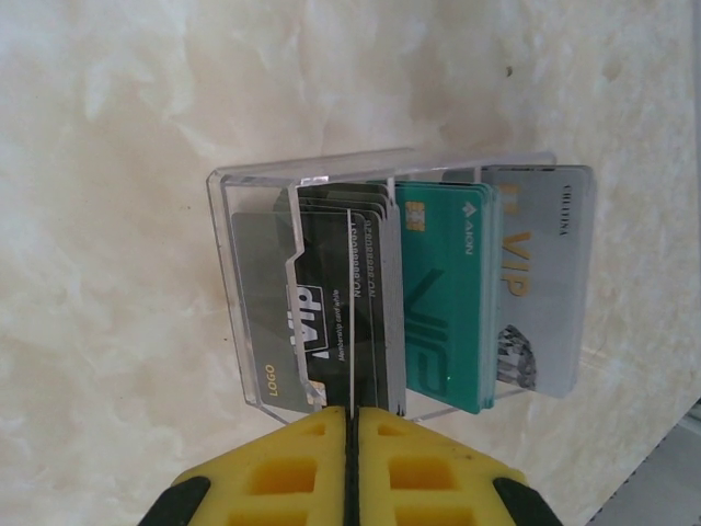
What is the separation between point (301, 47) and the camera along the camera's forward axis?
0.555 feet

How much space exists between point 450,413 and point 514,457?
8.7cm

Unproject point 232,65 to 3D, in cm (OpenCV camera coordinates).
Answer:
(-4.4, -7.5, 15.9)

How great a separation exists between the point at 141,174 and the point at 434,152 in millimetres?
131

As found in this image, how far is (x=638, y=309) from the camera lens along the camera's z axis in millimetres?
341

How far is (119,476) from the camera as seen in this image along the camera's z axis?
177 millimetres

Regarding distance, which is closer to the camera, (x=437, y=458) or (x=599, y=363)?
(x=437, y=458)

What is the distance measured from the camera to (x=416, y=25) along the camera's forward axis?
0.623 feet

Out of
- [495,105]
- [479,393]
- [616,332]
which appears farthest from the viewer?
[616,332]

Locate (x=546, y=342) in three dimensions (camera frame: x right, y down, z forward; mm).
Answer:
(78, 30, 172)

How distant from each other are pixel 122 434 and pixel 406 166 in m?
0.167

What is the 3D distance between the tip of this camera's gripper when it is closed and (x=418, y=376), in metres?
0.093

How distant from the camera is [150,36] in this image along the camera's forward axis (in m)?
0.145

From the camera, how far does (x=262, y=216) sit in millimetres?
150

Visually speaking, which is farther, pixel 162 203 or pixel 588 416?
pixel 588 416

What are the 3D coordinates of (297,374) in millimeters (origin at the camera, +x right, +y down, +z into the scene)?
(-22, 43, 175)

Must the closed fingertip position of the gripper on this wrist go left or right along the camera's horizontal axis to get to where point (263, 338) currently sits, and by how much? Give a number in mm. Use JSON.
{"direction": "left", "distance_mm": 37}

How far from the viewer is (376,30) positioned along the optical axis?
0.182 metres

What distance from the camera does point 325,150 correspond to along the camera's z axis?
185 mm

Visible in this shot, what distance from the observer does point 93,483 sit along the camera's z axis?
0.566 feet

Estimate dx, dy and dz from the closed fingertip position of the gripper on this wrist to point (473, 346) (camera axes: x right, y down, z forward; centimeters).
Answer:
(4.5, -0.6, 6.7)

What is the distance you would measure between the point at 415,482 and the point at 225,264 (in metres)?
0.127

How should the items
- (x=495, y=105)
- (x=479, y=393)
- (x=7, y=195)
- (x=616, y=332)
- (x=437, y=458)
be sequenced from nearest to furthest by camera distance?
(x=437, y=458), (x=7, y=195), (x=479, y=393), (x=495, y=105), (x=616, y=332)

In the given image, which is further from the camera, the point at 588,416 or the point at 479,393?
the point at 588,416

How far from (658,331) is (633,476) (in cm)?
22.3

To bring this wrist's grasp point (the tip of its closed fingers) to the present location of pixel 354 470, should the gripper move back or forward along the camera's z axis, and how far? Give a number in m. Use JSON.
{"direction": "back", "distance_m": 0.025}

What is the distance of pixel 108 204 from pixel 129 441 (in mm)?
97
